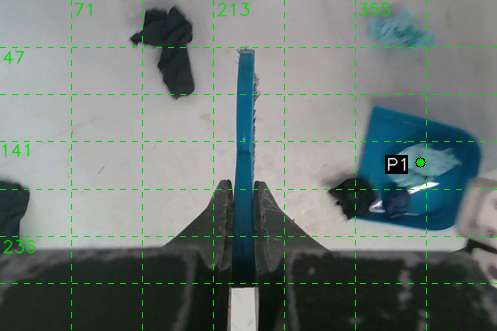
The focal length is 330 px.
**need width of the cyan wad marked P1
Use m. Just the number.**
0.047

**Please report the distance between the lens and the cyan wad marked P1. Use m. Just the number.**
0.359

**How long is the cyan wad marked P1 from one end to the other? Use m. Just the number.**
0.068

